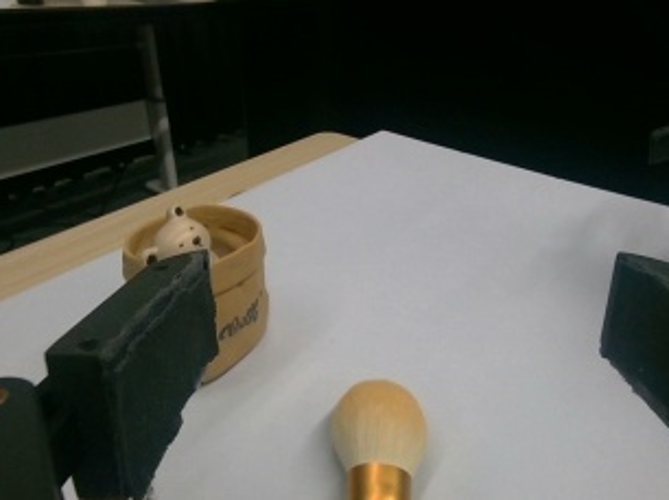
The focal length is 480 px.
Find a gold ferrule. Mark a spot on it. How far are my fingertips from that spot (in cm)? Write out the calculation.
Where the fingertips would meet: pixel (407, 276), depth ~ 11.4 cm
Gold ferrule: pixel (379, 481), depth ~ 20.8 cm
Ahead = object depth - fingertip depth = 20.8 - 11.4 = 9.4 cm
Right of the fingertips ~ -0.4 cm
Down from the fingertips ~ 9.6 cm
Distance = sqrt(ahead**2 + right**2 + down**2) = sqrt(9.4**2 + (-0.4)**2 + 9.6**2) = 13.4 cm
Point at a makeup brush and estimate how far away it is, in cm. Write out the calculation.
Position in the image: (379, 420)
Opposite edges: (333, 443), (425, 443)
Apparent size = 425 - 333 = 92 px
Physical size ~ 4.4 cm
Distance = focal length * physical size / apparent size = 480 * 4.4 / 92 = 23.0 cm
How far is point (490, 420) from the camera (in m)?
0.270
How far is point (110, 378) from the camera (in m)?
0.054
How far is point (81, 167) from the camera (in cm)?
203.9
